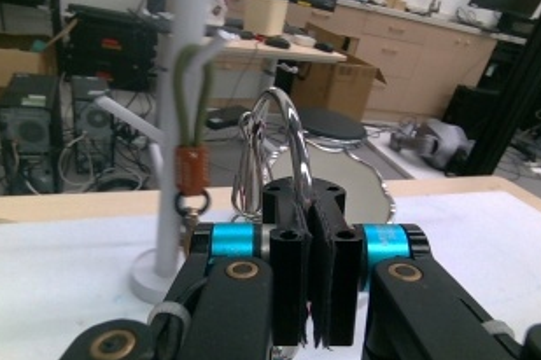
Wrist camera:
Question: Not the length, the width: how wide is the orange tag @ (191,156)? Measure in centimetres.
Answer: Roughly 2.2 cm.

Question: depth of the orange tag @ (191,156)
Measure in centimetres.
Answer: Approximately 25.8 cm.

